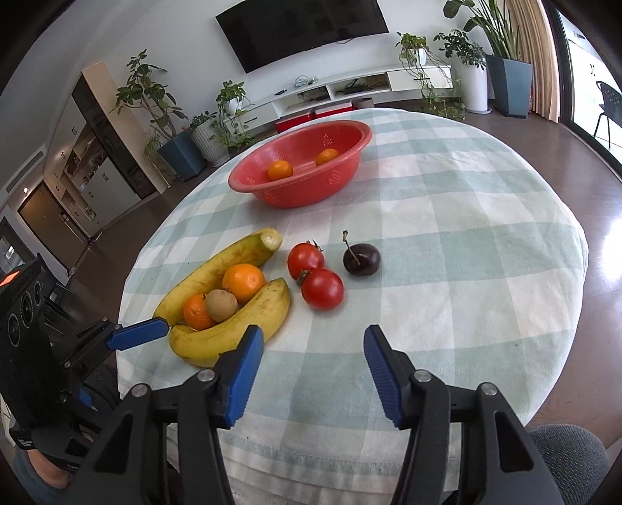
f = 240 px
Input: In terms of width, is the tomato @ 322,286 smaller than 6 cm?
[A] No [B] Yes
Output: [B]
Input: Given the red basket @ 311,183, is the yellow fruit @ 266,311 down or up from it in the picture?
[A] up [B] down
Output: [B]
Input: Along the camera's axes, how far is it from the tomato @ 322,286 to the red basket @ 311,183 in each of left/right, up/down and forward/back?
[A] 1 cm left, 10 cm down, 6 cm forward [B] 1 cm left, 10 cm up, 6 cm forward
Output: [B]
